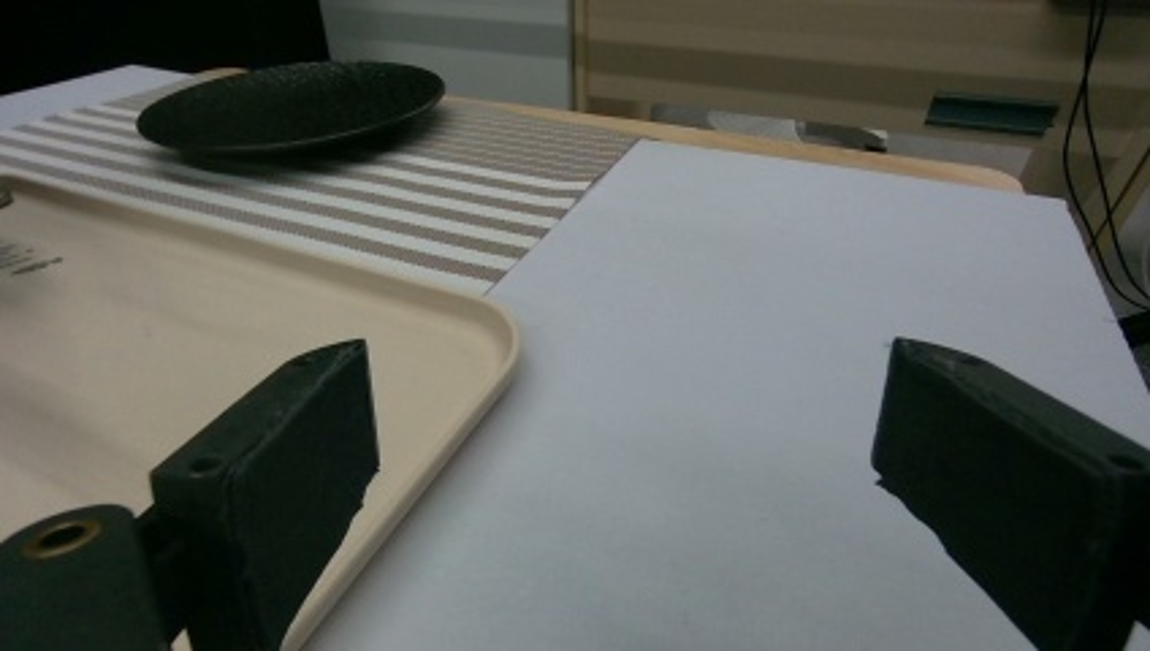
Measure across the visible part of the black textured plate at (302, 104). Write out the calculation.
Actual size ≈ 20.0 cm
Opposite edges: (140, 129), (443, 85)
Size in pixels = √((443 − 140)² + (129 − 85)²) = 306 px
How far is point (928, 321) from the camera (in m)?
0.242
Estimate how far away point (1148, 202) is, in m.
1.115
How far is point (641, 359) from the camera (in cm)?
22.4
